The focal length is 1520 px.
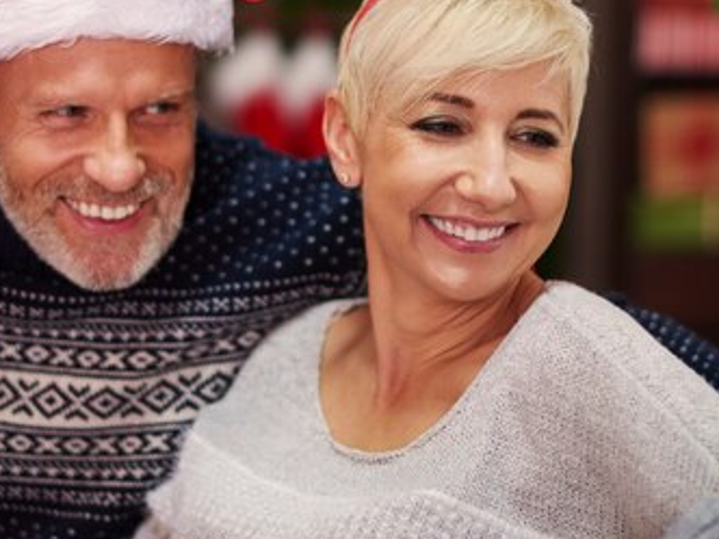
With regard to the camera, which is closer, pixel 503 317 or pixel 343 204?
pixel 503 317

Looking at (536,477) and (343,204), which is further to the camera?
(343,204)

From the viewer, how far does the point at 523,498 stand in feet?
5.29

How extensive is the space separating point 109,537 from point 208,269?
1.30 feet

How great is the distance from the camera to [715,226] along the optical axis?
18.0 feet

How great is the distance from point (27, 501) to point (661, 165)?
12.4ft

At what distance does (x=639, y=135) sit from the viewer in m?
5.43

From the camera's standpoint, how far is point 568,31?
65.3 inches

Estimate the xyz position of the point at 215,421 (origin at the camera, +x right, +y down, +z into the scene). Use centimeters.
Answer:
(-19, 20, 197)

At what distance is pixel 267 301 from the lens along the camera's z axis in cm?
209

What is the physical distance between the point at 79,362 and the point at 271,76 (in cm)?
308

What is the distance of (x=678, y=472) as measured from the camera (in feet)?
5.05

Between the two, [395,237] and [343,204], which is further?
[343,204]

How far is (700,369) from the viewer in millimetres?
1777

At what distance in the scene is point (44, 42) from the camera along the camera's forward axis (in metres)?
2.01

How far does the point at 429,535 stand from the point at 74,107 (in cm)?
83

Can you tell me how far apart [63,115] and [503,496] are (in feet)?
2.78

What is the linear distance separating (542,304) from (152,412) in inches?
25.7

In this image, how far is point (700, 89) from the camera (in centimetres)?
555

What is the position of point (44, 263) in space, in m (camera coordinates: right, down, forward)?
(-0.44, -0.01, 2.11)

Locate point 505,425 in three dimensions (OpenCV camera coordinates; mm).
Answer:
(158, 168, 1641)
